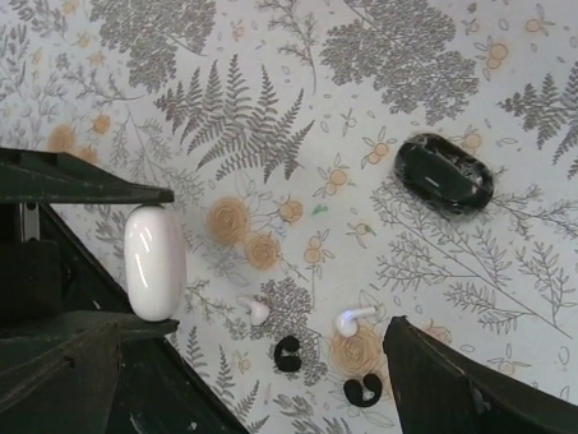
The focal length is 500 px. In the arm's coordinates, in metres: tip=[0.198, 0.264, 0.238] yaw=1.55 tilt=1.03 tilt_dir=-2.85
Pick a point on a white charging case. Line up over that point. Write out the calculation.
White charging case: pixel (153, 236)
Going straight down, the gripper lands at: (404, 320)
Offset right in the image ≈ -0.068 m
Offset up in the image ≈ 0.038 m
Image right, in the arm's axes = (cos(yaw), sin(yaw)) = (cos(1.55), sin(1.55)) = (0.021, 1.000)
Image up, in the arm's axes = (-sin(yaw), cos(yaw)) = (-1.000, 0.021)
Move = offset right · image right + offset up · image up = -0.068 · (0.021, 1.000) + 0.038 · (-1.000, 0.021) = (-0.039, -0.067) m
Goal = tip + move = (0.198, 0.264) + (-0.039, -0.067) = (0.159, 0.197) m
Length of the move = √((-0.039)² + (-0.067)²) = 0.078 m
Already lined up (within 0.02 m)? 0.078 ≥ 0.02, so no
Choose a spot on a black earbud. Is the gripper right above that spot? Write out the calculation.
Black earbud: pixel (352, 388)
Going straight down, the gripper lands at: (404, 320)
Offset right in the image ≈ -0.035 m
Offset up in the image ≈ -0.048 m
Image right, in the arm's axes = (cos(yaw), sin(yaw)) = (cos(1.55), sin(1.55)) = (0.021, 1.000)
Image up, in the arm's axes = (-sin(yaw), cos(yaw)) = (-1.000, 0.021)
Move = offset right · image right + offset up · image up = -0.035 · (0.021, 1.000) + (-0.048) · (-1.000, 0.021) = (0.047, -0.036) m
Goal = tip + move = (0.198, 0.264) + (0.047, -0.036) = (0.245, 0.228) m
Length of the move = √(0.047² + (-0.036)²) = 0.059 m
Lined up (within 0.02 m)? 0.059 ≥ 0.02, so no
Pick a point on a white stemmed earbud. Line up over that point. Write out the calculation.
White stemmed earbud: pixel (259, 312)
Going straight down, the gripper lands at: (404, 320)
Offset right in the image ≈ -0.106 m
Offset up in the image ≈ 0.006 m
Image right, in the arm's axes = (cos(yaw), sin(yaw)) = (cos(1.55), sin(1.55)) = (0.021, 1.000)
Image up, in the arm's axes = (-sin(yaw), cos(yaw)) = (-1.000, 0.021)
Move = offset right · image right + offset up · image up = -0.106 · (0.021, 1.000) + 0.006 · (-1.000, 0.021) = (-0.008, -0.106) m
Goal = tip + move = (0.198, 0.264) + (-0.008, -0.106) = (0.190, 0.158) m
Length of the move = √((-0.008)² + (-0.106)²) = 0.106 m
Already lined up (within 0.02 m)? 0.106 ≥ 0.02, so no
